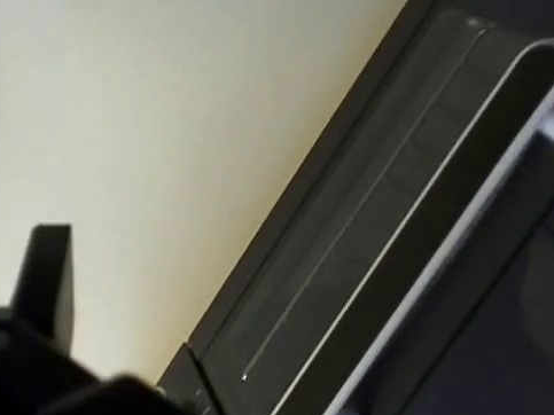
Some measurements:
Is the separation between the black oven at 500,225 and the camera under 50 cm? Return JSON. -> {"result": true}
